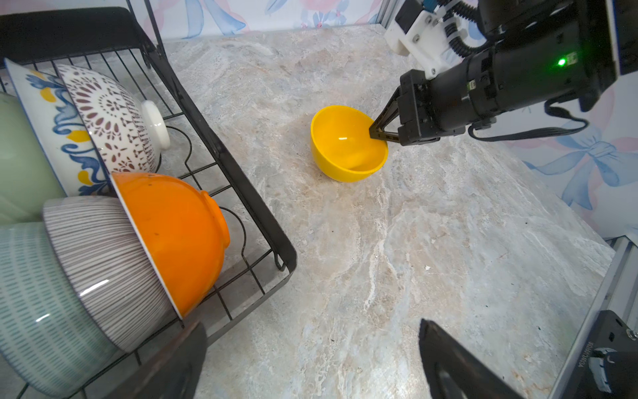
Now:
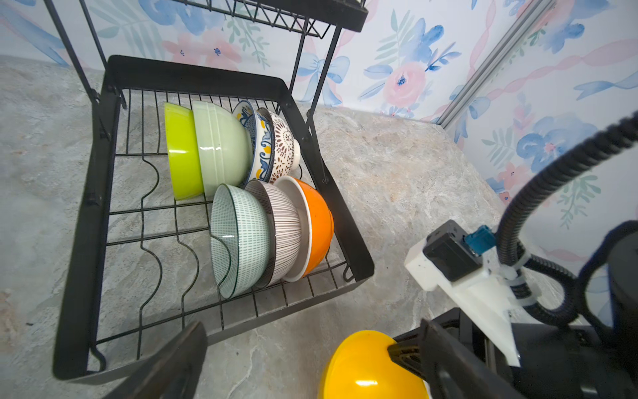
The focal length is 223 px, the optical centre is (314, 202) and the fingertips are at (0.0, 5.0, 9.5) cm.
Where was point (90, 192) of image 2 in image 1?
out of view
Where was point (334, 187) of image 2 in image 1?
[229, 155]
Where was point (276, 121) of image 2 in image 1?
[76, 83]
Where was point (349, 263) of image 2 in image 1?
[275, 250]
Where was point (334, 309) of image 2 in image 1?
[270, 311]
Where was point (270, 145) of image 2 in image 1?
[83, 127]
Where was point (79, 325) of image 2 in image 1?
out of view
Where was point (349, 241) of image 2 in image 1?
[265, 223]
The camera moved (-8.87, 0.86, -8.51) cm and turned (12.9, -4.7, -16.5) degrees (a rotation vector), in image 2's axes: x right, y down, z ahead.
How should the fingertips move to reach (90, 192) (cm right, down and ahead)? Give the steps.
Same point in image 1: out of view, so can't triangulate
Depth by eye ≈ 21.8 cm
Right of the camera = (x − centre x) × depth ÷ focal length = (90 − 314) × 21.8 ÷ 223 = -21.9 cm
Down from the camera = (y − centre y) × depth ÷ focal length = (192 − 202) × 21.8 ÷ 223 = -1.0 cm
Offset = (right, down, depth) − fingertips = (-21.9, -1.0, 21.8) − (0.0, 5.0, 9.5) = (-21.9, -6.0, 12.3) cm
If I closed now, would that point be between the fingertips? no
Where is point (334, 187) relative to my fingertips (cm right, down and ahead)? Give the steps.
Same point in image 1: (229, 155)
Lens distortion: small
Without the rotation = (229, 155) rotated by (-12.9, 4.7, 16.5) degrees = (260, 187)
Parallax in x = 260 − 334 = -74 px
Pixels from centre = 260 − 314 = -54 px
Depth = (focal length × move right − pixels from centre × move ahead) ÷ parallax = (223 × (-8.87) − (-54) × (-8.51)) ÷ (-74) = (-1978.01 − 459.54) ÷ (-74) = -2437.55 ÷ (-74) = 32.9 cm
Right of the camera = (x − centre x) × depth ÷ focal length = (334 − 314) × 32.9 ÷ 223 = 3.0 cm
Down from the camera = (y − centre y) × depth ÷ focal length = (187 − 202) × 32.9 ÷ 223 = -2.2 cm
Offset = (right, down, depth) − fingertips = (3.0, -2.2, 32.9) − (0.0, 5.0, 9.5) = (3.0, -7.2, 23.4) cm
If I closed now, would that point be between the fingertips? no
